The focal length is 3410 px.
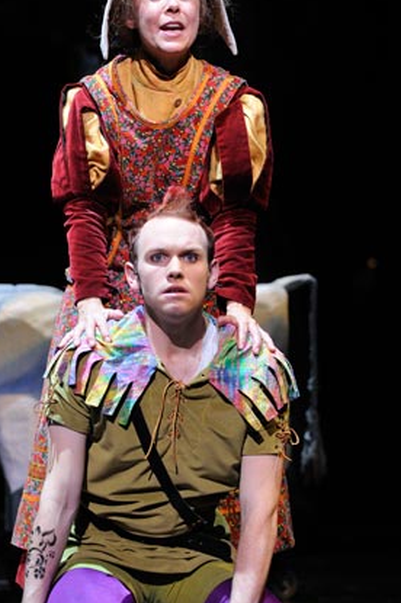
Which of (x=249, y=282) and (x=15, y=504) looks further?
(x=15, y=504)

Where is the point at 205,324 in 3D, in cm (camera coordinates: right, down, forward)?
(1, 4, 596)

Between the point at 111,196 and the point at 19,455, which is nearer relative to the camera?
the point at 111,196

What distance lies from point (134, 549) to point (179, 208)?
0.60m

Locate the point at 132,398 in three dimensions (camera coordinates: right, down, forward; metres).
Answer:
(-0.12, 0.17, 5.80)

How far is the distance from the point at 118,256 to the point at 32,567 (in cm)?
76

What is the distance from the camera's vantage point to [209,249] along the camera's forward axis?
5.91 meters

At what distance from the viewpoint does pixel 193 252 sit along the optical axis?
582cm

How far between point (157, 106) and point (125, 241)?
0.26m

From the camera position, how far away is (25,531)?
20.4 ft

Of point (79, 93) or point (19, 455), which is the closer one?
point (79, 93)

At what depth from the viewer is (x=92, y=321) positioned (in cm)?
599

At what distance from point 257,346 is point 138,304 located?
353mm

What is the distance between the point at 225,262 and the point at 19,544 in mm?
652

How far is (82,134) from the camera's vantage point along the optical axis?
622cm

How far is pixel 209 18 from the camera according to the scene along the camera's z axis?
21.1 ft

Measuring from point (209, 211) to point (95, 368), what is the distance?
0.53 metres

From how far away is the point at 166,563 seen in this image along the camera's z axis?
5.89m

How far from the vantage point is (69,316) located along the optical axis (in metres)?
6.33

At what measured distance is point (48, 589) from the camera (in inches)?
228

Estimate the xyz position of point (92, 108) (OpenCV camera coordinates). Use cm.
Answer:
(-20, -36, 627)
